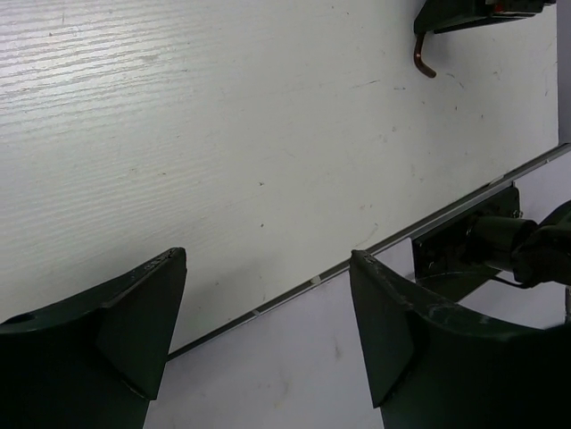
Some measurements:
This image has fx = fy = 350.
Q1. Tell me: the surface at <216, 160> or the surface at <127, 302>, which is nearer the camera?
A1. The surface at <127, 302>.

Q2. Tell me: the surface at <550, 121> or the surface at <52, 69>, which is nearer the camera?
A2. The surface at <52, 69>.

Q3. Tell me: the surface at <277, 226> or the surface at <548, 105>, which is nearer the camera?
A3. The surface at <277, 226>.

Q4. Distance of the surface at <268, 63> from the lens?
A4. 27.6cm.

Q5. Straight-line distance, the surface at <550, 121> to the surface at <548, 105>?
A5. 2.5cm.

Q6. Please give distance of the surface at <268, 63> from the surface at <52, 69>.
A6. 14.8cm.

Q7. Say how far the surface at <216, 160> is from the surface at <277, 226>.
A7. 7.8cm.

